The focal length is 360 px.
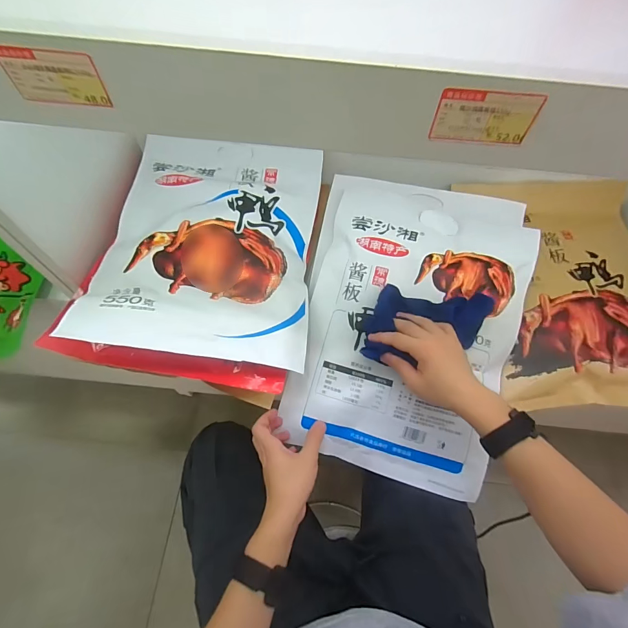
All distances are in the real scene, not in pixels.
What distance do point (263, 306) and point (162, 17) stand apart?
515mm

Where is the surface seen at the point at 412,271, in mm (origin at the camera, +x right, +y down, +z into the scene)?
(148, -64, 544)

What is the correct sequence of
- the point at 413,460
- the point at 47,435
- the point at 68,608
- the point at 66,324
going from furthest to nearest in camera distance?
the point at 47,435, the point at 68,608, the point at 413,460, the point at 66,324

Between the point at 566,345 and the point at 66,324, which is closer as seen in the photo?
the point at 66,324

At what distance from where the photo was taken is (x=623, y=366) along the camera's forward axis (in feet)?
1.75

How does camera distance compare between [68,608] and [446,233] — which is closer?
[446,233]

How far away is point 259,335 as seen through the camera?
485 millimetres

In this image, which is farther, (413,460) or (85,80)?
(413,460)

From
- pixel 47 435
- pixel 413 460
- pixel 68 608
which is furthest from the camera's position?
pixel 47 435

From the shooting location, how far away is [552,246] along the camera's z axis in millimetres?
638

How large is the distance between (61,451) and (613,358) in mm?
1456

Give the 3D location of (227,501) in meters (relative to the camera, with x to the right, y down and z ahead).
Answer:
(-0.124, 0.267, 0.516)

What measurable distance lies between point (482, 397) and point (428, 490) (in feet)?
0.60

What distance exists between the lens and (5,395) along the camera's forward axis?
116.0 centimetres

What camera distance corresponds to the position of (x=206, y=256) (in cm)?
53.6

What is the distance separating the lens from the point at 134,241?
1.810 ft

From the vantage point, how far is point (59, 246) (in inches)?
22.18

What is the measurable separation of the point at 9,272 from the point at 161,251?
274mm

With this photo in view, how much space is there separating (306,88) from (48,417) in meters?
1.24

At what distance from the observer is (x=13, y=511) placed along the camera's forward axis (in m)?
1.16

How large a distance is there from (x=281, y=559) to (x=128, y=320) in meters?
0.34

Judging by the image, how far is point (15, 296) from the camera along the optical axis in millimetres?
578

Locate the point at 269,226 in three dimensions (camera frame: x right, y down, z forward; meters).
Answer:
(-0.073, -0.143, 0.593)
